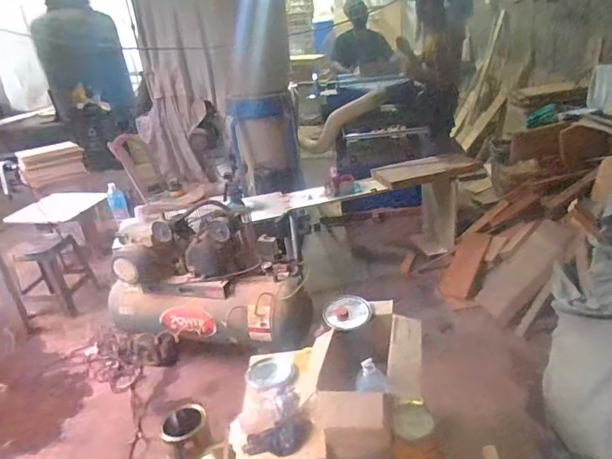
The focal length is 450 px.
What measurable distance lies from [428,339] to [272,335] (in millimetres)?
854

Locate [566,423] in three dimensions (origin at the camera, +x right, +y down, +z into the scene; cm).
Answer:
(92.7, 69.3, 154.4)

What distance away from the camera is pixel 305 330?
214.1 cm

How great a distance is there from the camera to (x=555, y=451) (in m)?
1.626

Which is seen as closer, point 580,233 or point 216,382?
point 580,233

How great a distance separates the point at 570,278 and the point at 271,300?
1307mm

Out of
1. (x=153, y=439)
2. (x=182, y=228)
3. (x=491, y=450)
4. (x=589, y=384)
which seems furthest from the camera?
(x=182, y=228)

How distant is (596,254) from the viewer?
1.646 metres

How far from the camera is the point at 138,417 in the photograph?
2.053m

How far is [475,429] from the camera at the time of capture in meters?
1.818

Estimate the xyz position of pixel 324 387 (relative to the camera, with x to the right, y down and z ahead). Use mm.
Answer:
(57, 476, 1367)

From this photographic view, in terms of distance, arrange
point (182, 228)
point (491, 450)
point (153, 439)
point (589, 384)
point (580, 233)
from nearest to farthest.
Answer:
point (589, 384) < point (491, 450) < point (580, 233) < point (153, 439) < point (182, 228)

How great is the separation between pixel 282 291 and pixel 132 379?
3.036ft

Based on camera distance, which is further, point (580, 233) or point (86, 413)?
point (86, 413)

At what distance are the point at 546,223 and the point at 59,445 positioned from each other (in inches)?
102.24

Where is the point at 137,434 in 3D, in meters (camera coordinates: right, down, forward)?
(-0.706, 0.864, 1.982)

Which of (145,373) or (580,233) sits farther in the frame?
(145,373)

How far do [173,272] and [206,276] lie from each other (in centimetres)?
18.3

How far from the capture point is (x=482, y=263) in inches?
102.84

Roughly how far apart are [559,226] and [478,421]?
1.242 meters

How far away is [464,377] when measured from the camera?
2.219 meters

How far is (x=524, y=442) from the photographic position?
1.709 metres

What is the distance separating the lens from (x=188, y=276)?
2.198 m
